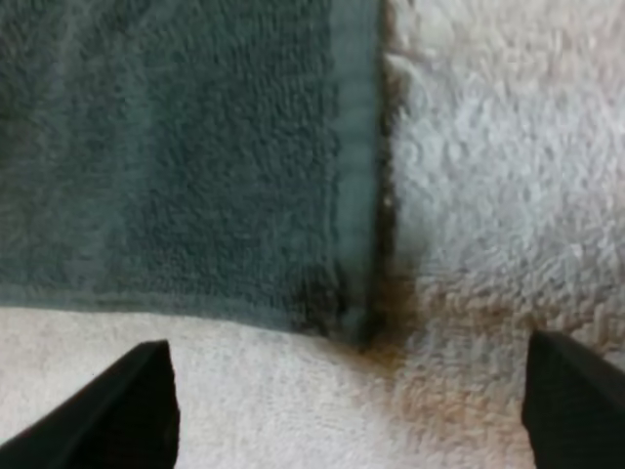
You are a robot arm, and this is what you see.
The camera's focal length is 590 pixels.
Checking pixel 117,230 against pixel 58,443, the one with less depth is pixel 58,443.
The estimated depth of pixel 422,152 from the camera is 135 millimetres.
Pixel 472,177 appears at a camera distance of 130 millimetres.
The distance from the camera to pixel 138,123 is 181 millimetres.
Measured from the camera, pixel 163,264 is 184 millimetres away.
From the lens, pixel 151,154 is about 179 millimetres away.
